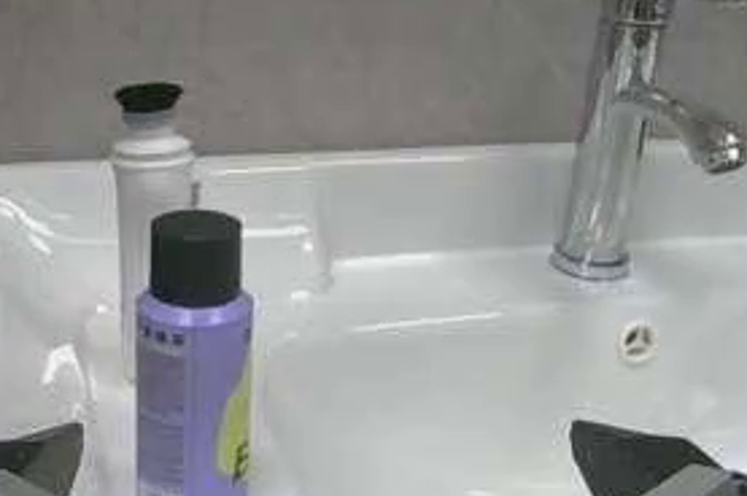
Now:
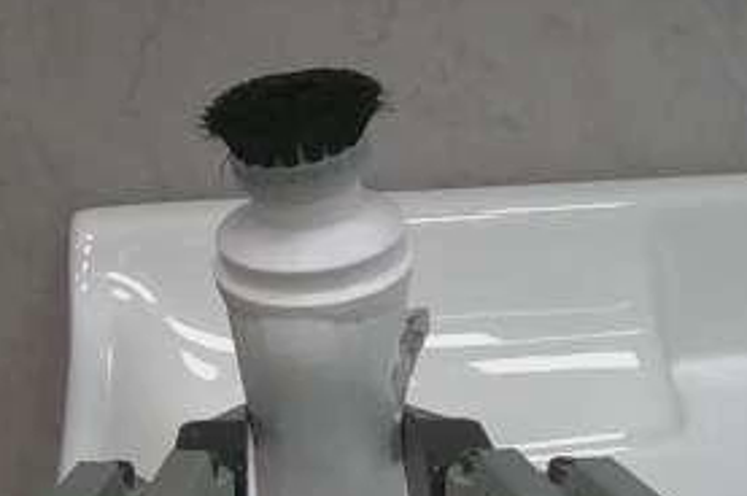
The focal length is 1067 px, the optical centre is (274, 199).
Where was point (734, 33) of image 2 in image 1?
[369, 66]
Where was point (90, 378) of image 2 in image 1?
out of view
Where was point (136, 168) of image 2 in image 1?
[11, 142]
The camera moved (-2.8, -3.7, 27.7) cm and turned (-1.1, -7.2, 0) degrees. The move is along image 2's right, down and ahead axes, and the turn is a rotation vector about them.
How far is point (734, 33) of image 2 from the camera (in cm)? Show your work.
Match in image 1: (369, 66)
Lens distortion: small
With the camera's turn undone = (369, 66) rotated by (1.1, 7.2, 0) degrees = (507, 42)
Disparity in x = 507 - 734 = -227 px
Pixels from centre = 507 - 274 = 233 px
Depth = (focal length × move right - pixels from centre × move ahead) / disparity = (1067 × (-2.8) - 233 × 27.7) / (-227) = (-2987.6 - 6454.1) / (-227) = -9441.7 / (-227) = 41.6 cm
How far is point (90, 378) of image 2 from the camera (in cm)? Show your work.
Match in image 1: out of view, so can't triangulate
Depth ≈ 32.8 cm
